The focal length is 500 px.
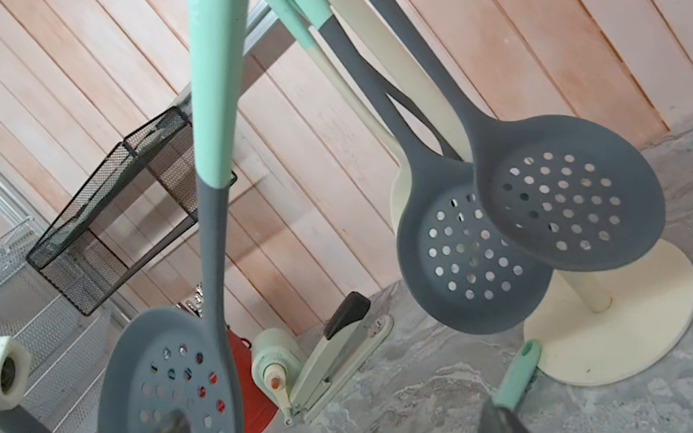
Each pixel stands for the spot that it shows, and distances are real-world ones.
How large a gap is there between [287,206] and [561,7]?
1.499 feet

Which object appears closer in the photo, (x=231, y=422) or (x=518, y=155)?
(x=231, y=422)

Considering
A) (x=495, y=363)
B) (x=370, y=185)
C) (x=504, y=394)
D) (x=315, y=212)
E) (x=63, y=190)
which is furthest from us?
(x=63, y=190)

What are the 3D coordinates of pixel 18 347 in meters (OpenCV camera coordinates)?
(-0.196, 0.071, 0.304)

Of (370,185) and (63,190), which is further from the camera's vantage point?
(63,190)

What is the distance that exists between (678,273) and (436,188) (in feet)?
0.65

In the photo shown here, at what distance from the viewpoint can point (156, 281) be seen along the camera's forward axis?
3.152ft

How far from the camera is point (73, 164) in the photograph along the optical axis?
85.0cm

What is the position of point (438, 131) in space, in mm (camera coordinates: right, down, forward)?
(63, -57, 343)

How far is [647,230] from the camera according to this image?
0.28 metres

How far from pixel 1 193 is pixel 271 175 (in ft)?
1.81

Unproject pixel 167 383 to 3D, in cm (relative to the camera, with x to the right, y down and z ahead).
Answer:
(-10.0, 8.5, 28.6)

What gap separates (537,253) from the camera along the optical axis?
0.936ft

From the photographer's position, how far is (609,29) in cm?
50.2

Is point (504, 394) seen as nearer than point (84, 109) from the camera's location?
Yes

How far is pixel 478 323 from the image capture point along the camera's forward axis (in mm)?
341

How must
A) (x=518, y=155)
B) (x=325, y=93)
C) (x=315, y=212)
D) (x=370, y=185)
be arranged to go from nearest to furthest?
(x=518, y=155) < (x=325, y=93) < (x=370, y=185) < (x=315, y=212)

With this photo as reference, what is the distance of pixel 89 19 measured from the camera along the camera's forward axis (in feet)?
2.29

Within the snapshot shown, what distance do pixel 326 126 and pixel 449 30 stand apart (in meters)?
0.21

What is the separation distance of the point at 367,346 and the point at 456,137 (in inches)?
14.08

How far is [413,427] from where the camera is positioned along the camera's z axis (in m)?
0.50

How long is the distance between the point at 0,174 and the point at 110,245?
0.25 metres

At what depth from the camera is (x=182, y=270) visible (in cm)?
92.1
